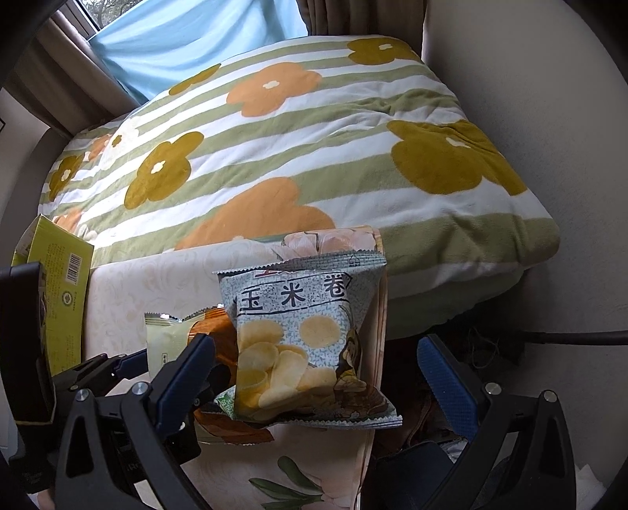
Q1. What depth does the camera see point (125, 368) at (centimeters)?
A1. Around 13.2 centimeters.

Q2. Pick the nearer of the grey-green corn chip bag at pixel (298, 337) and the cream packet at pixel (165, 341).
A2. The grey-green corn chip bag, it seems.

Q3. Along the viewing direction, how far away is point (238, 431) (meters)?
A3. Roughly 0.128 meters.

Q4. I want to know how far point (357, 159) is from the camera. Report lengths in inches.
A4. Maybe 14.4 inches.

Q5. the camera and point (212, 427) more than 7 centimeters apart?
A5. Yep.

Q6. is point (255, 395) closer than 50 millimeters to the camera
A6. Nope.

